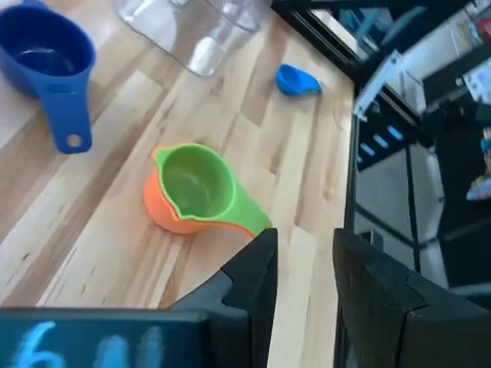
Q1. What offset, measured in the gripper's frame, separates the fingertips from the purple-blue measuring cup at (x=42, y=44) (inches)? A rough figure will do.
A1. 10 to the left, 3 up and 10 forward

